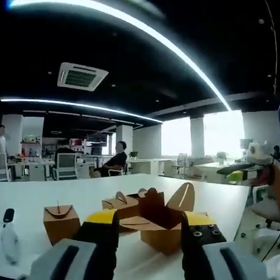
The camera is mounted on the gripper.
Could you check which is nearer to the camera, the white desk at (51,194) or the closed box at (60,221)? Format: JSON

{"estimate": "closed box"}

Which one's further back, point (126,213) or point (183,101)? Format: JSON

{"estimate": "point (183,101)"}

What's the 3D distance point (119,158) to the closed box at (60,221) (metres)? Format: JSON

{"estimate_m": 2.55}

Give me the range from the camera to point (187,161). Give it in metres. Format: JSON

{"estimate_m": 4.41}

